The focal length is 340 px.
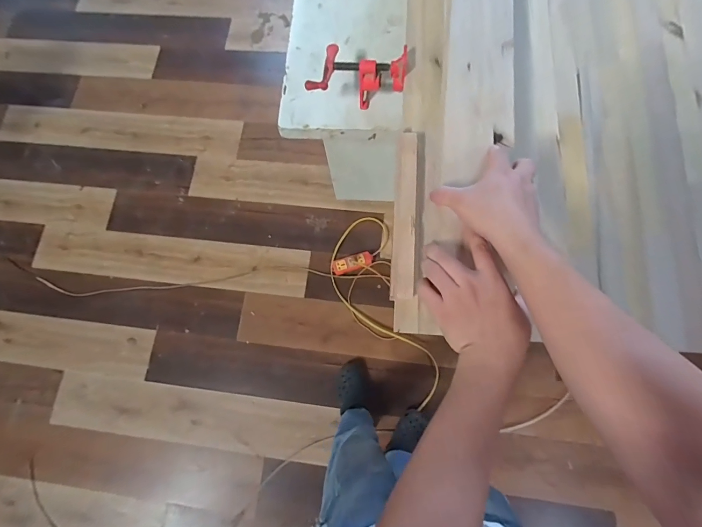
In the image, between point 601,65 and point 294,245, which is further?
point 294,245

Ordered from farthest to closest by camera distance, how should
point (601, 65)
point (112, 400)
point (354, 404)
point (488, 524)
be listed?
1. point (112, 400)
2. point (354, 404)
3. point (601, 65)
4. point (488, 524)

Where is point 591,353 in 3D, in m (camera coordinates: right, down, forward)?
(0.193, 0.072, 0.271)

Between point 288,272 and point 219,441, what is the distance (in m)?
0.673

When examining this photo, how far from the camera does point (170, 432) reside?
1.280 m

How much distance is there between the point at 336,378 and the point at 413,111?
1022 mm

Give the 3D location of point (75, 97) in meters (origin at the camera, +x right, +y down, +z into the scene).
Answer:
(-1.306, -0.786, 1.599)

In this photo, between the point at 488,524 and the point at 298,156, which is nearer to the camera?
the point at 488,524

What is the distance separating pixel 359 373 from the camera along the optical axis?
123.3cm

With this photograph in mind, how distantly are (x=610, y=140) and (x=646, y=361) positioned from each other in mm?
470

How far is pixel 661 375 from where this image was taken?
0.778 ft

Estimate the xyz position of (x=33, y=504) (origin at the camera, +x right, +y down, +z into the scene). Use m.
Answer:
(-1.149, 0.869, 1.218)

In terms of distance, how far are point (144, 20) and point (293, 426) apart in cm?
202.9

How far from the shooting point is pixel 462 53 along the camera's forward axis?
18.32 inches

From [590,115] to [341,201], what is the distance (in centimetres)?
97.2

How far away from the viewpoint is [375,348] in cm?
129.5

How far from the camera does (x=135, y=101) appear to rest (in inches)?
61.50

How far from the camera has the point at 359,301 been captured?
1332mm

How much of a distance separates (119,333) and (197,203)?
61.4cm

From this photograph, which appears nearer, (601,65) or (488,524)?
(488,524)

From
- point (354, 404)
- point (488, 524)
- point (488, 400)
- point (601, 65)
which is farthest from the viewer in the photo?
point (354, 404)

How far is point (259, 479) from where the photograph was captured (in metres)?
1.201

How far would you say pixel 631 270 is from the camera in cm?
51.1
